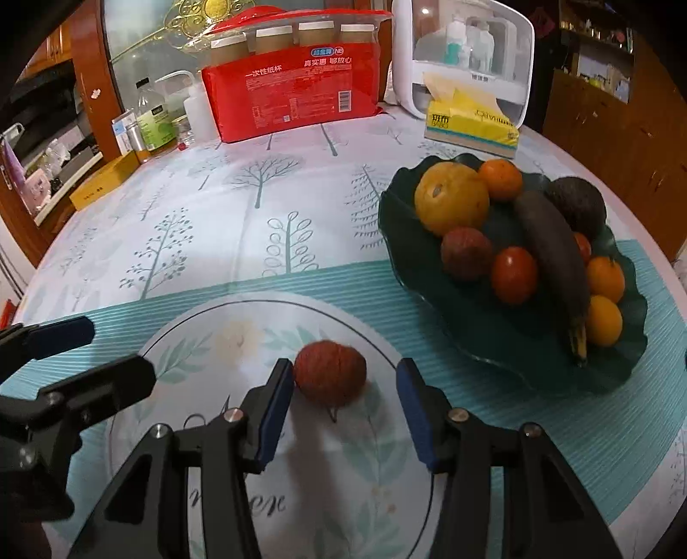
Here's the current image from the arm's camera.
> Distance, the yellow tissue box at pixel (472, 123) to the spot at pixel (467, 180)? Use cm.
22.3
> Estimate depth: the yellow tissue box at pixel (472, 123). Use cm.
26.3
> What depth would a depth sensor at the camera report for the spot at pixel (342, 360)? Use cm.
10.3
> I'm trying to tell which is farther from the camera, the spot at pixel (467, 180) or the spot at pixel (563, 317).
spot at pixel (467, 180)
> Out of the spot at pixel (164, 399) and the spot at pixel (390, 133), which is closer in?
spot at pixel (164, 399)
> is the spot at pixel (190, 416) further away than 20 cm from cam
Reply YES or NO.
NO.
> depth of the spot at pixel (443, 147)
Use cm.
29.1
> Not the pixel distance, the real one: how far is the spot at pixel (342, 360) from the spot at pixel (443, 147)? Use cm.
32.0
